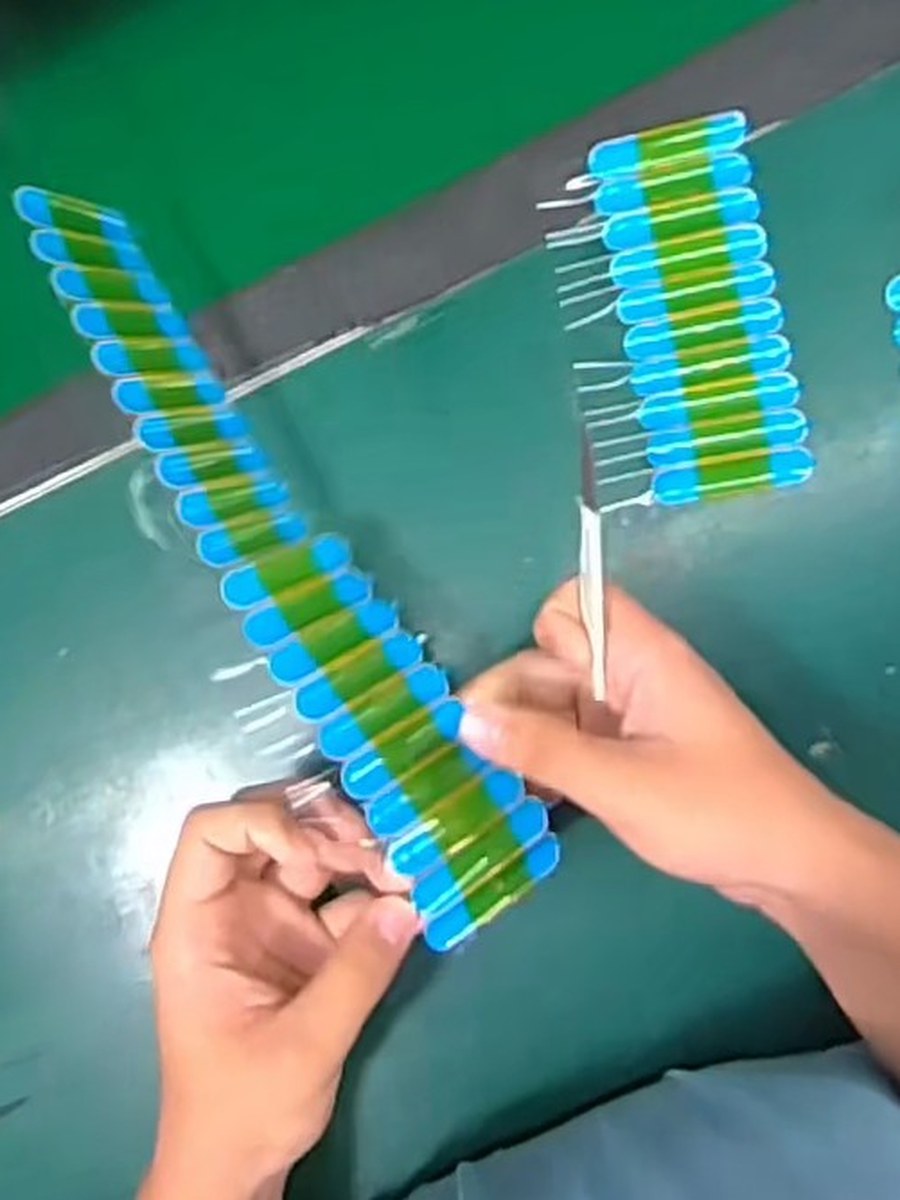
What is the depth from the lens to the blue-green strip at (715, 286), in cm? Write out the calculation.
Edges: (662, 128), (735, 491)
Real size across the line of sight ≈ 15.2 cm
Size in pixels = √((735 − 662)² + (491 − 128)²) = 370 px
Focal length ≈ 1060 px
Depth = focal length × real size ÷ size in pixels = 1060 × 15.2 ÷ 370 = 43.5 cm
